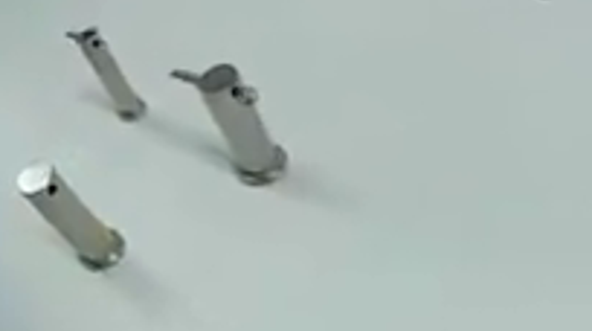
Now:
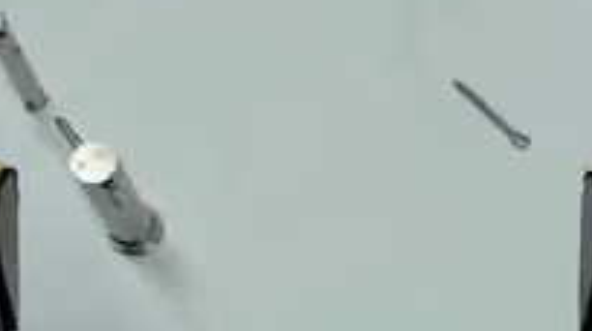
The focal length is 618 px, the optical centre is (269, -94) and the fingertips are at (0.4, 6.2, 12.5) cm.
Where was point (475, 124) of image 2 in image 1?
out of view
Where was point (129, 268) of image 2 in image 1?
[261, 191]
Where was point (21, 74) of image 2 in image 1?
[117, 84]
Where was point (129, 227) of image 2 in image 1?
[256, 157]
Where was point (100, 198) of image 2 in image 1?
[229, 115]
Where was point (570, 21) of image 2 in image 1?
out of view
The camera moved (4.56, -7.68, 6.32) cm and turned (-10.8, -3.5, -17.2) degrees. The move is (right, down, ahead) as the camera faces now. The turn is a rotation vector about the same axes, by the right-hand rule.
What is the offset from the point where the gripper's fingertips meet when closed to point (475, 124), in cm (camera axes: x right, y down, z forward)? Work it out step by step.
In image 1: out of view, so can't triangulate
Depth by eye ≈ 27.6 cm
Right of the camera ≈ 10.0 cm
Down from the camera ≈ 10.6 cm
From the fingertips = (right, down, depth) − fingertips = (10.0, 10.6, 27.6) − (0.4, 6.2, 12.5) = (9.6, 4.4, 15.1) cm
If I closed now, would that point be between the fingertips? no
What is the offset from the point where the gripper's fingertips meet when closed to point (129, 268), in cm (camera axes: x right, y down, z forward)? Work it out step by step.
In image 1: (261, 191)
Lens distortion: too large to triangulate
Depth by eye ≈ 22.9 cm
Right of the camera ≈ -6.1 cm
Down from the camera ≈ 15.6 cm
From the fingertips = (right, down, depth) − fingertips = (-6.1, 15.6, 22.9) − (0.4, 6.2, 12.5) = (-6.5, 9.4, 10.4) cm
If I closed now, would that point be between the fingertips? no
